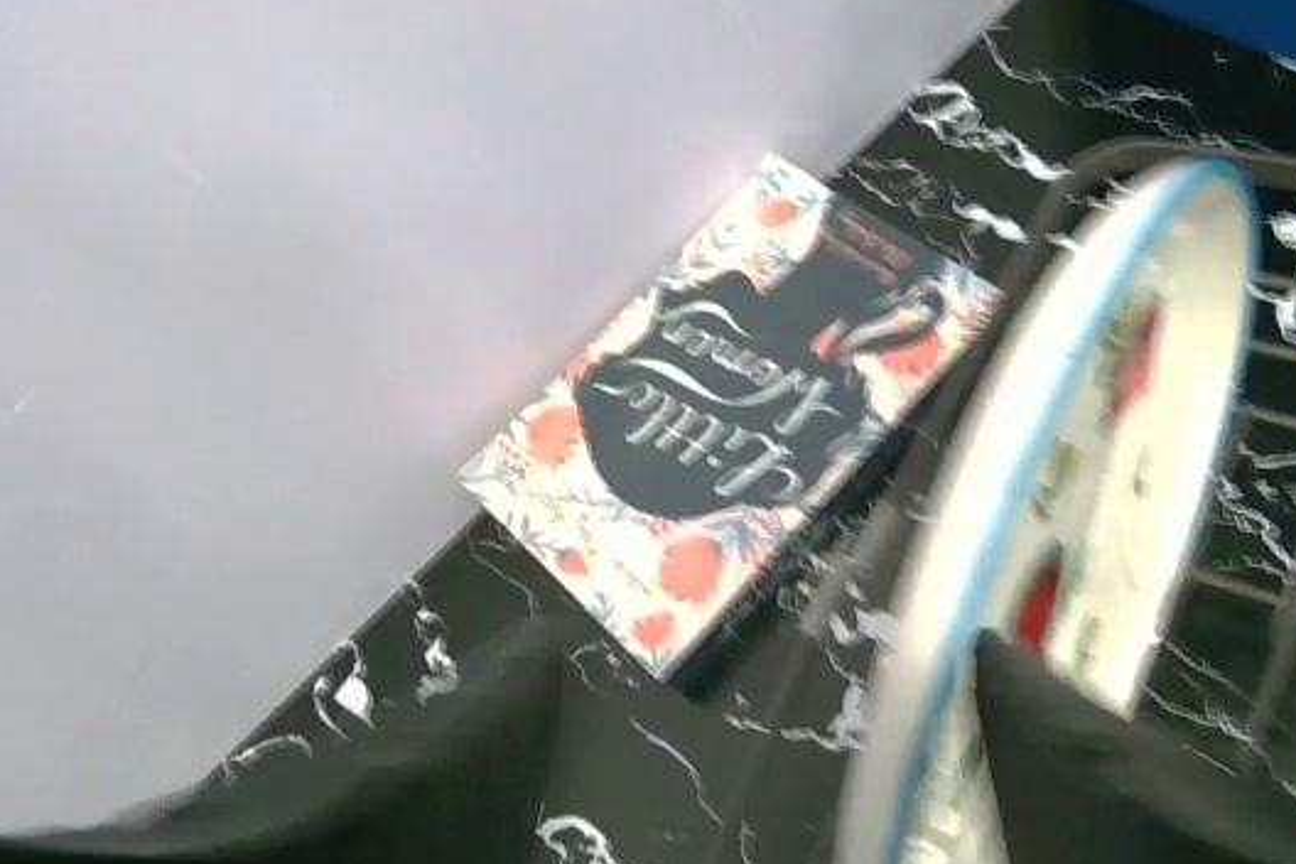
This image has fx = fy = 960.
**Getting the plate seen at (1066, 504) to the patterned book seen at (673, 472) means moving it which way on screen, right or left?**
left

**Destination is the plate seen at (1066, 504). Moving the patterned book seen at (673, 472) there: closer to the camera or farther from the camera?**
closer

